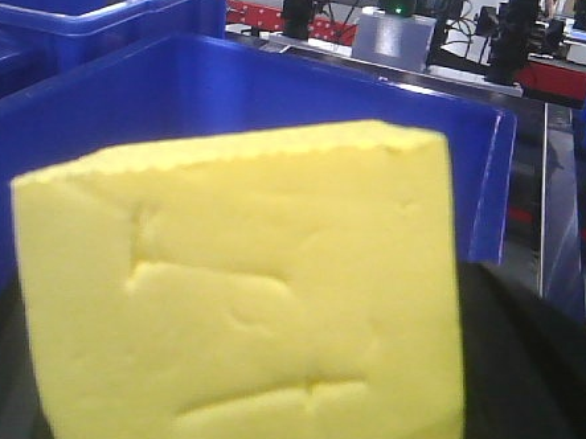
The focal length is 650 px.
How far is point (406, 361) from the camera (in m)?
0.08
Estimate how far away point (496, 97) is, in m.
1.11
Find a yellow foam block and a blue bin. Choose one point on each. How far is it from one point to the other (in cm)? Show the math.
Yellow foam block: at (242, 296), depth: about 7.8 cm
Blue bin: at (228, 87), depth: about 70.5 cm
Offset in the image plane: about 7.2 cm
Depth offset = 70.5 - 7.8 = 62.7 cm
Straight-line distance = sqrt(offset in the image plane^2 + depth offset^2) = sqrt(7.2^2 + 62.7^2) = 63.1 cm
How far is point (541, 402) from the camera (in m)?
0.08
